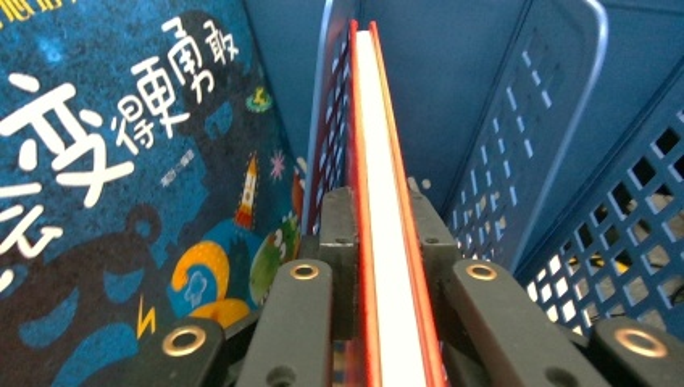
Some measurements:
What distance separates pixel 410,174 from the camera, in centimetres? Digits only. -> 24.9
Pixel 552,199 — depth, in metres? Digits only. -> 0.242
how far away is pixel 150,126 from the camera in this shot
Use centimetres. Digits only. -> 13.2
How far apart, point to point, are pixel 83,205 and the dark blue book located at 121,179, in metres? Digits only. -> 0.016
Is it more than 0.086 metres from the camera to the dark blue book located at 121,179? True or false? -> True.
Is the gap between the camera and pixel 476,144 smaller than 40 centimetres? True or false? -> True.
